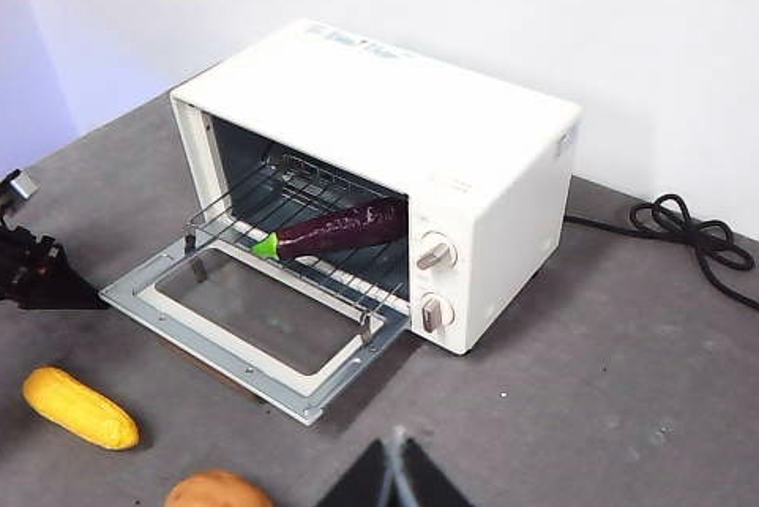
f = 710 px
[request] Moving the eggplant toward the yellow vegetable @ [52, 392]: is that a move to the left or to the right in this view?
[reply] left
[request] Is the yellow vegetable more than 10 cm in width?
[reply] nope
[request] Regarding the picture, is the eggplant down or up from the yellow vegetable?
[reply] up
